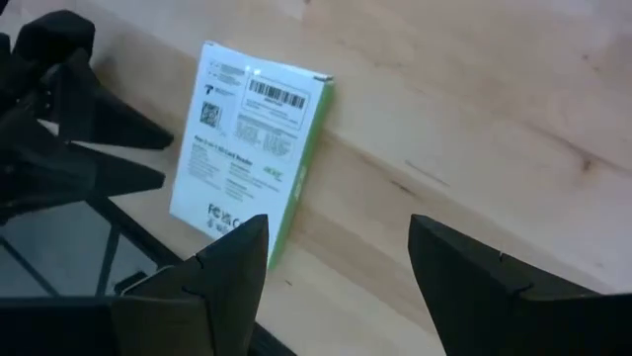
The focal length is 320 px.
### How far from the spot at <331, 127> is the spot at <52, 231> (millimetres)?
around 309 mm

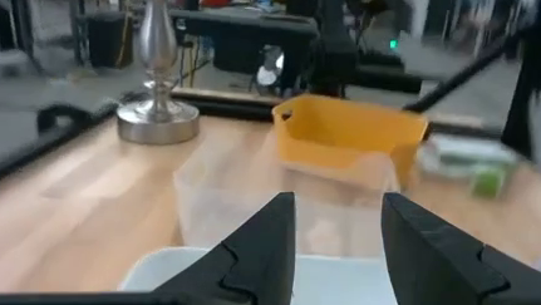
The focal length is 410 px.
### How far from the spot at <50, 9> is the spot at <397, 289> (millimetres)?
around 4576 mm

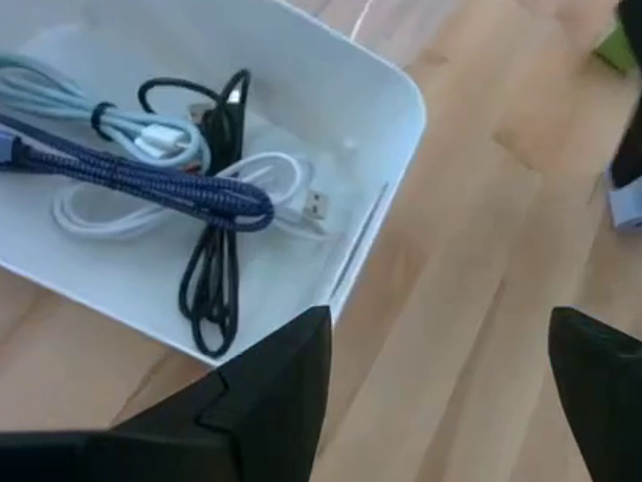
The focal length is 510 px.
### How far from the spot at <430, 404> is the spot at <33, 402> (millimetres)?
around 171 mm

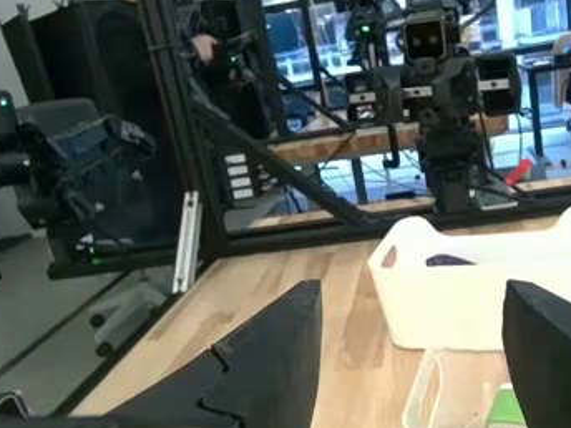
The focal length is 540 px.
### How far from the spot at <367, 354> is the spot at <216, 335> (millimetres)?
around 189 mm

